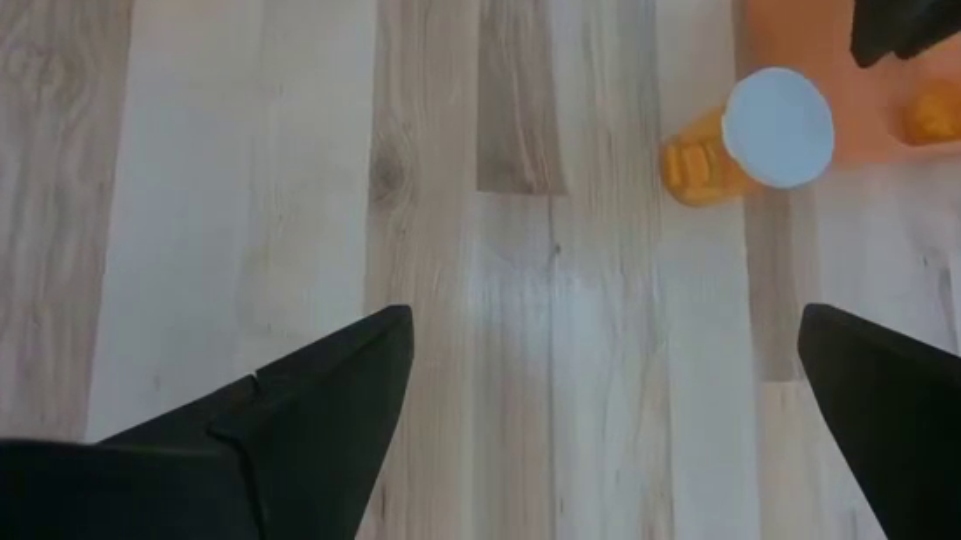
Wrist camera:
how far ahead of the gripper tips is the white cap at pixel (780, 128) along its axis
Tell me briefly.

11.4 centimeters along the approach axis.

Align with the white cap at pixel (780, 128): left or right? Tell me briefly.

Should be right.

